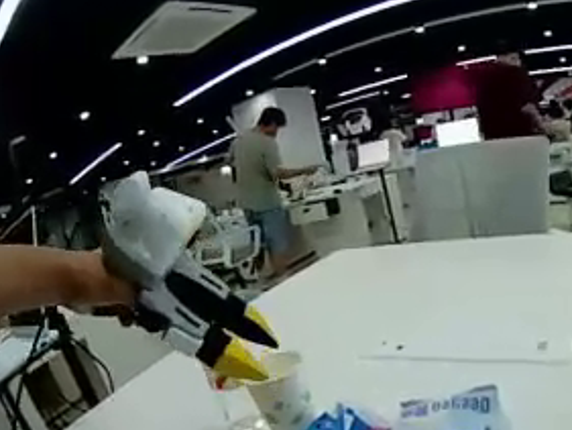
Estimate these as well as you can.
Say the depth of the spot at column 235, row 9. roughly 371.9 centimeters
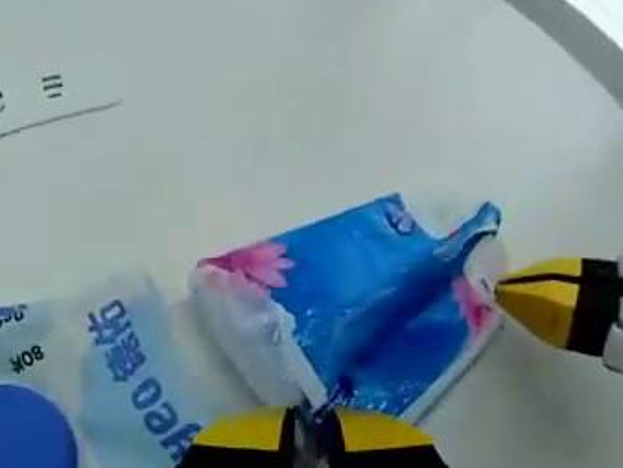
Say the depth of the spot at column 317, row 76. roughly 28.8 centimeters
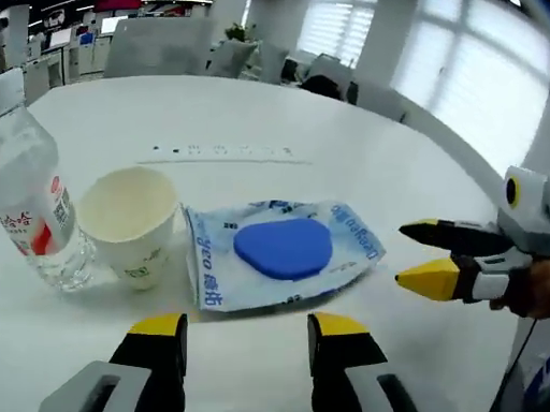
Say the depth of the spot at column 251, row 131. roughly 42.2 centimeters
